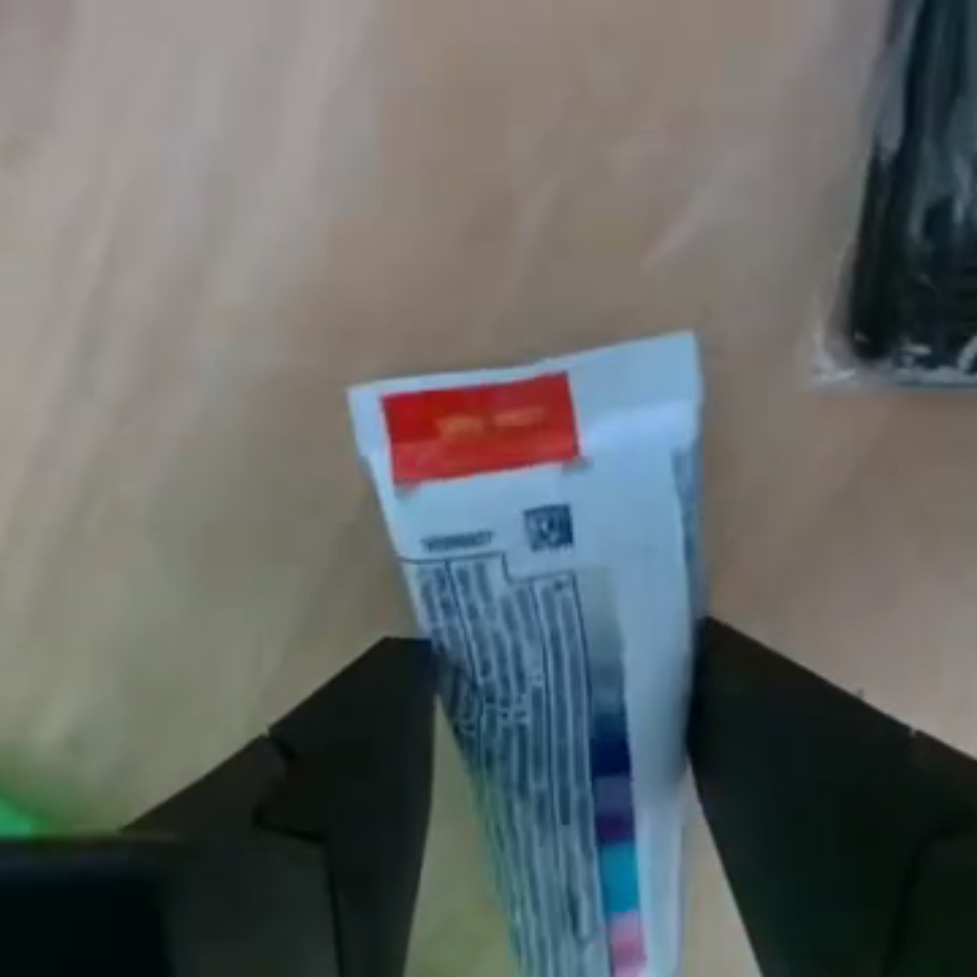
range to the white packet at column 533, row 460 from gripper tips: 3 cm
